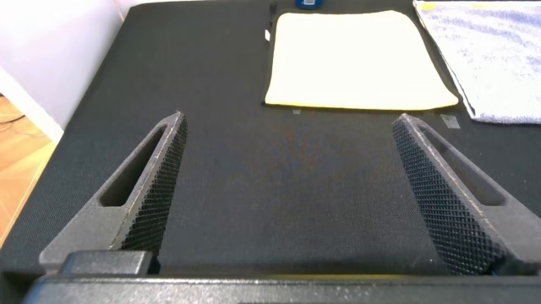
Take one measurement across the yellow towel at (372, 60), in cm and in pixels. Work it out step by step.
True size ≈ 29.6 cm
Opposite edges: (273, 60), (430, 60)
Apparent size = 430 - 273 = 157 px
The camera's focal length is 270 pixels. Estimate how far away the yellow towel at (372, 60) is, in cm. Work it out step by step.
Depth = focal length * true size / apparent size = 270 * 29.6 / 157 = 50.9 cm
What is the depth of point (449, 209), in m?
0.085
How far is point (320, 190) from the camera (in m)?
0.357
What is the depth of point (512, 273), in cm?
6.4
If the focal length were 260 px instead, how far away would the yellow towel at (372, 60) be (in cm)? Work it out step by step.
Depth = focal length * true size / apparent size = 260 * 29.6 / 157 = 49.0 cm
